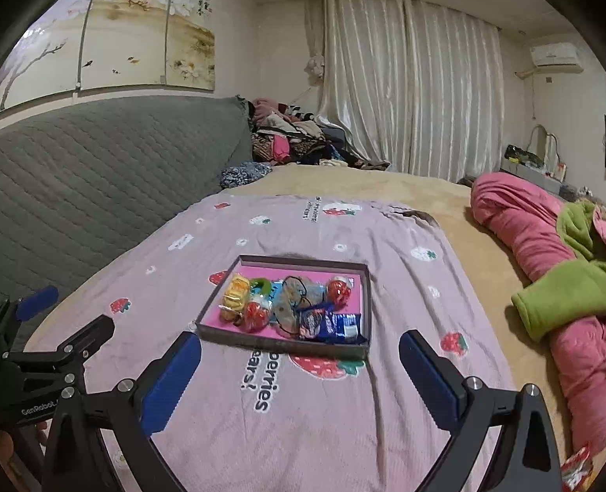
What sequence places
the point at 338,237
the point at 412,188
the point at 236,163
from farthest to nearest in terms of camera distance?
1. the point at 236,163
2. the point at 412,188
3. the point at 338,237

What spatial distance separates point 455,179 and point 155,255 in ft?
9.81

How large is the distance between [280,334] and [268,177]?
120.8 centimetres

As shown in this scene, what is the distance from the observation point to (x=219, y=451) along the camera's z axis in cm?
20.2

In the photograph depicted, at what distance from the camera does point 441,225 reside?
0.77m

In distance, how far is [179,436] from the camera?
0.21 meters

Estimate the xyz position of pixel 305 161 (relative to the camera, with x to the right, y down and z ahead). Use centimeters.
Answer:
(1.8, -69.0, 187.4)

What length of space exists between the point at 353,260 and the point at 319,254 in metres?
0.09

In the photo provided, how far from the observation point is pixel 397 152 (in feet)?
7.87

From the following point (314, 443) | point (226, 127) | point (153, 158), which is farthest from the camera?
point (226, 127)

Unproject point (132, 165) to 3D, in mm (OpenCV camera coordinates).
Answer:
(-649, -324, 715)

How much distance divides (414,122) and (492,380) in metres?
2.63

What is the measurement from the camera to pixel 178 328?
393 millimetres

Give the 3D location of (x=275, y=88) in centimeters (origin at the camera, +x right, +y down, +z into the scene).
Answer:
(-31.3, -183.8, 234.7)

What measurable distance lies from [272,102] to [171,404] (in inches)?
89.29

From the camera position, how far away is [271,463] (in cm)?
19.2

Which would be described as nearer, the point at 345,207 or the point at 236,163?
the point at 345,207

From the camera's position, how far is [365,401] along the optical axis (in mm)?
273

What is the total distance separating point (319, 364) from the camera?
342 millimetres

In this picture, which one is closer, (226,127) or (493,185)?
(493,185)

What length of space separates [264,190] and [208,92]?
3.517 ft

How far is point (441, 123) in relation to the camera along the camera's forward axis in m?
2.12

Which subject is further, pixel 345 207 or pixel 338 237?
pixel 345 207
